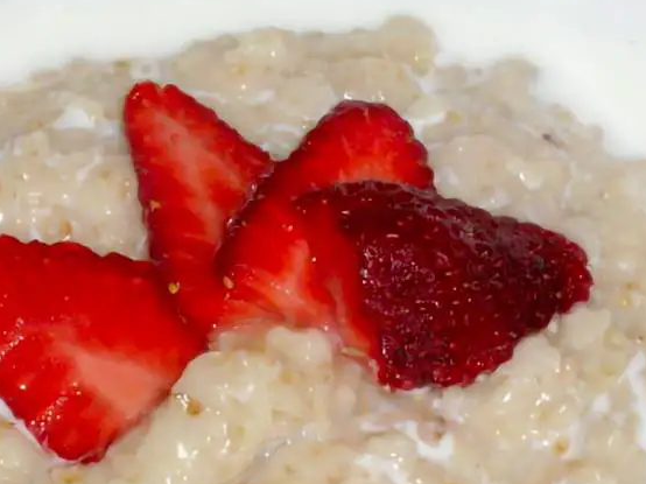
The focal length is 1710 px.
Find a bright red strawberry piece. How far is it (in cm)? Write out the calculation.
Pixel: (436, 280)
Edges: (313, 250), (583, 301)
Size in the image = √((583 - 313)² + (301 - 250)²) = 275 px
Physical size ≈ 3.0 cm
Depth = focal length · physical size / size in the image = 1710 · 3.0 / 275 = 18.7 cm
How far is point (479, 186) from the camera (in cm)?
20.8
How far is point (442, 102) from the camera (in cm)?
22.2
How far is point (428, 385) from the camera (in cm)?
19.4
